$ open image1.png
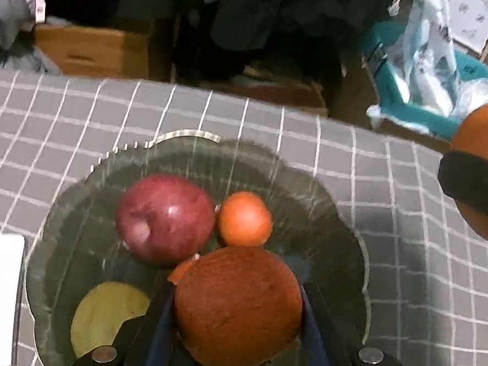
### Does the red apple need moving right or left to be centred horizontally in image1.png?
right

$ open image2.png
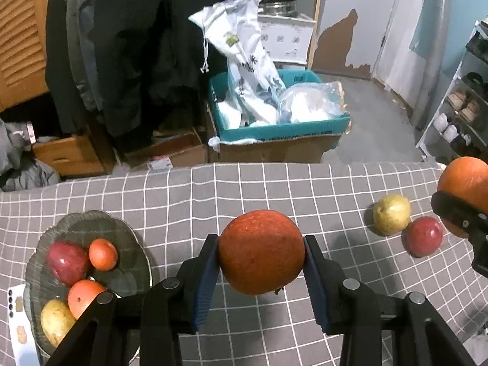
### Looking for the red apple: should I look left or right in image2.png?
right

